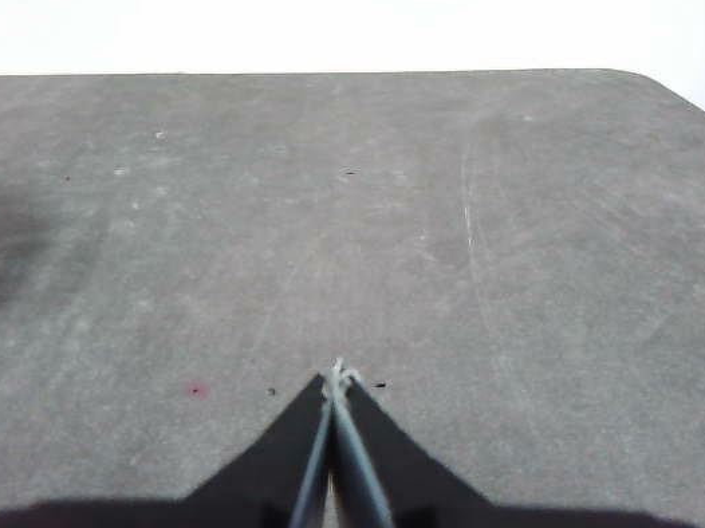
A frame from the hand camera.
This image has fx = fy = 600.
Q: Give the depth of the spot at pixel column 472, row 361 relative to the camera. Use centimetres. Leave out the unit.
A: 31.1
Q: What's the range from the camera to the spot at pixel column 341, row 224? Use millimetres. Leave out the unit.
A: 427
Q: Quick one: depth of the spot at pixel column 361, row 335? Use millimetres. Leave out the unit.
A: 326
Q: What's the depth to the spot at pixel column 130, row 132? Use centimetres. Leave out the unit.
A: 56.2
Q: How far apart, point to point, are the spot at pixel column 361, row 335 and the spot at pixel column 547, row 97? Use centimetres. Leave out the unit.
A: 45.5
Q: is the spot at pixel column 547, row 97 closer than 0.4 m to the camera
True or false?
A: false
